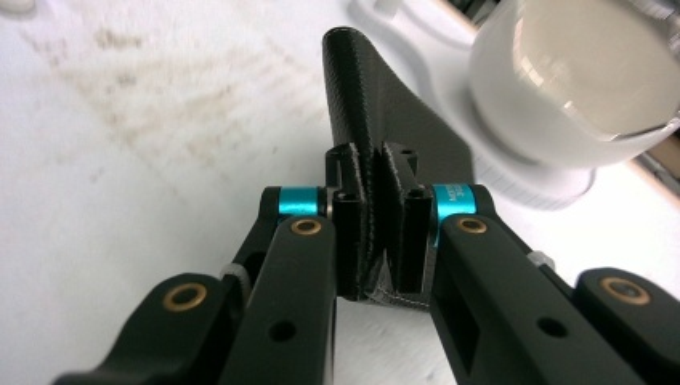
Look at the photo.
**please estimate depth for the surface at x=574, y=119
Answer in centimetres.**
It's roughly 19.7 cm from the lens.

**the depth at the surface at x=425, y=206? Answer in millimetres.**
Maybe 84 mm.

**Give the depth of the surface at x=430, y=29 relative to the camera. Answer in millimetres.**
Around 315 mm.

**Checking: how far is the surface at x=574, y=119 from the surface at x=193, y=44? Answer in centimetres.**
It's about 22.8 cm.

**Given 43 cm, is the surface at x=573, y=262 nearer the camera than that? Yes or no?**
yes

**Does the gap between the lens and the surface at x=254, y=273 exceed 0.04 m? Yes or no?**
yes

